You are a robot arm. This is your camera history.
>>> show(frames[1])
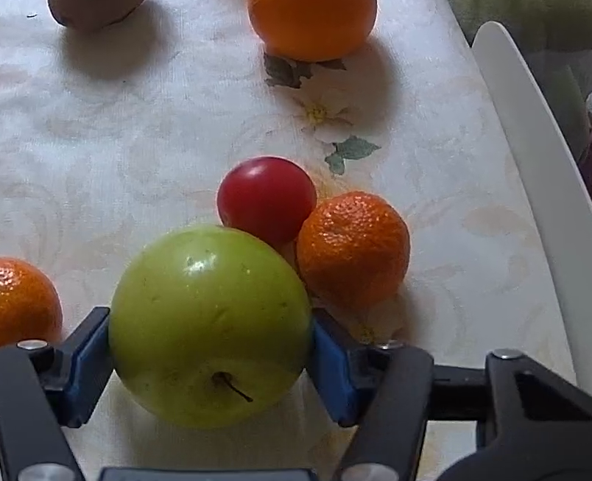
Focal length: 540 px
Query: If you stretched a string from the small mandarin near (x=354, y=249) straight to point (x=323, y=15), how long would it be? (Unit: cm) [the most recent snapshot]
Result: 10.6 centimeters.
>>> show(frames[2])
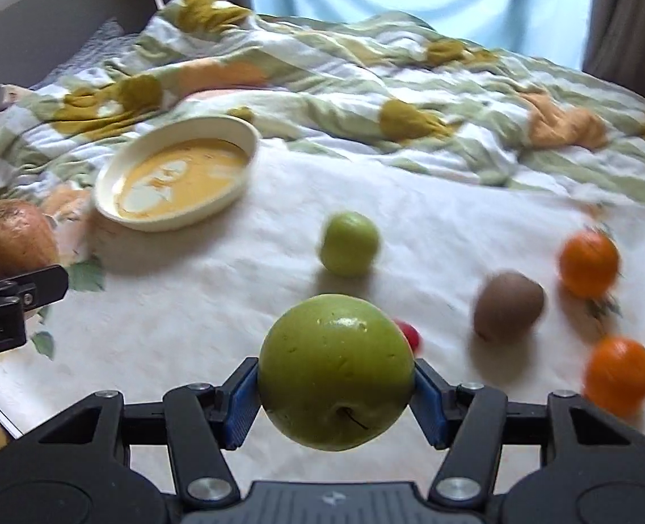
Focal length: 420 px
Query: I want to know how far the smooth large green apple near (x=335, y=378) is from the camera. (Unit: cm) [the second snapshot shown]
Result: 11.1 centimeters.
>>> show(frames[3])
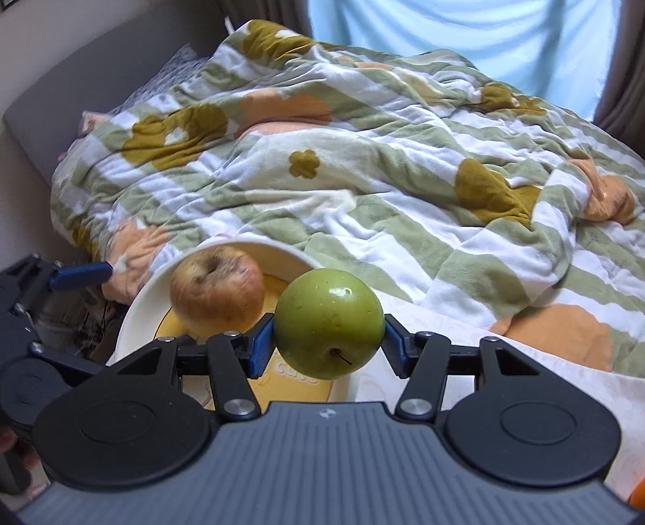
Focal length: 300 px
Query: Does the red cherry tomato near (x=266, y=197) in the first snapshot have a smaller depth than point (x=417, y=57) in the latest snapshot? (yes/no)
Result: Yes.
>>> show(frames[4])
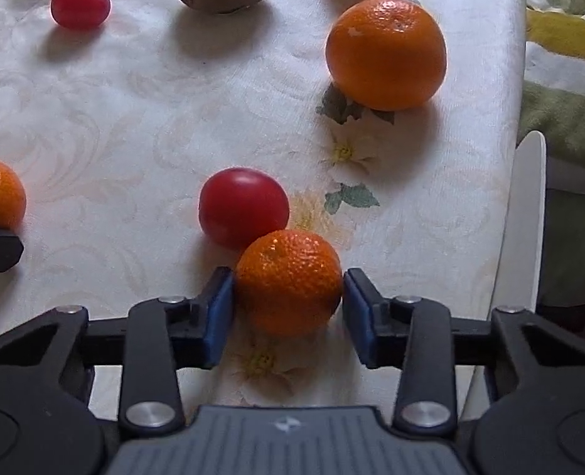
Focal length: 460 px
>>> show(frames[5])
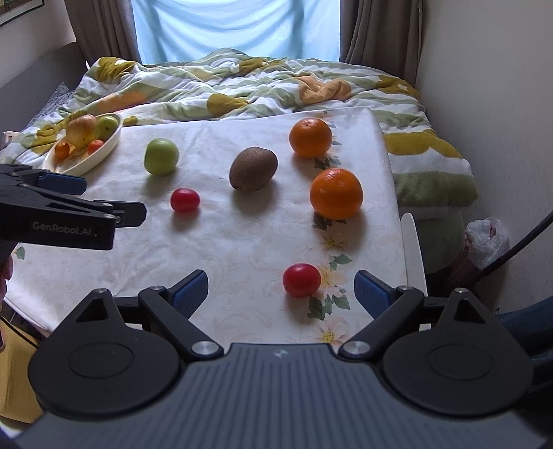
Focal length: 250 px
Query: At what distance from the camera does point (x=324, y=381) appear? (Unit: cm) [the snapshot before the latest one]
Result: 15.2 centimeters.
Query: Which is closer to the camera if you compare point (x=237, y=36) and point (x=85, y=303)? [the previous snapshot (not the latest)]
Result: Point (x=85, y=303).
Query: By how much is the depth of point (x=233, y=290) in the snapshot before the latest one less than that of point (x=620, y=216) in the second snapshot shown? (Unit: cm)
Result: 22.6 centimeters.
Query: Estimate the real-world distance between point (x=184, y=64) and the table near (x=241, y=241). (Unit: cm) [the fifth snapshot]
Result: 134.1 centimeters.
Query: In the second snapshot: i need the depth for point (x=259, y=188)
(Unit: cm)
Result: 43.5 centimeters.
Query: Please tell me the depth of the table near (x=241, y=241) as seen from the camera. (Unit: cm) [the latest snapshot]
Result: 25.9 centimeters.
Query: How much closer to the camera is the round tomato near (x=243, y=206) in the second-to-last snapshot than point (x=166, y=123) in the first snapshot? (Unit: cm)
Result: 5.1 centimeters.
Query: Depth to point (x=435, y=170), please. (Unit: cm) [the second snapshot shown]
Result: 62.2 centimeters.
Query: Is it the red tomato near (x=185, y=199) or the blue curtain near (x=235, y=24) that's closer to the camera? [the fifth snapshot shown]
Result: The red tomato.
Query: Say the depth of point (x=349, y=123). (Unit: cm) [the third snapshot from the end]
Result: 66.5 centimeters.
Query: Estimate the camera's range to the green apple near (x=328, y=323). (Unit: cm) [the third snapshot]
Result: 11.2 centimeters.
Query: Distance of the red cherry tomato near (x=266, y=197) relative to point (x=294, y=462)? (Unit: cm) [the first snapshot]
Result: 8.2 centimeters.
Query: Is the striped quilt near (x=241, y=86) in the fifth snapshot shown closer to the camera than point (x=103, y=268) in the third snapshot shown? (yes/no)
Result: No.
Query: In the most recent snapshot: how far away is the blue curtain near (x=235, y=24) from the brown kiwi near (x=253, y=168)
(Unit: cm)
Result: 143.1 centimeters.
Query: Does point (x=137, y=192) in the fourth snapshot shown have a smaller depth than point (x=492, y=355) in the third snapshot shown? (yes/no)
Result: No.
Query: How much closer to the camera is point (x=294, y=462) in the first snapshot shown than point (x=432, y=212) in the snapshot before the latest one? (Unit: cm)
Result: 3.5 centimeters.
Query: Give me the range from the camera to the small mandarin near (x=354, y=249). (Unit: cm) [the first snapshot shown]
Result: 15.9 centimeters.
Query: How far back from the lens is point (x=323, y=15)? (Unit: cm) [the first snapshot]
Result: 20.9 centimeters.
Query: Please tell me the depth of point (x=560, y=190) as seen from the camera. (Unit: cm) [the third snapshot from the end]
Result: 43.7 centimeters.
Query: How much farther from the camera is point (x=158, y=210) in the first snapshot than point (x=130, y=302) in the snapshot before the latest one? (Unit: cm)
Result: 2.9 centimeters.
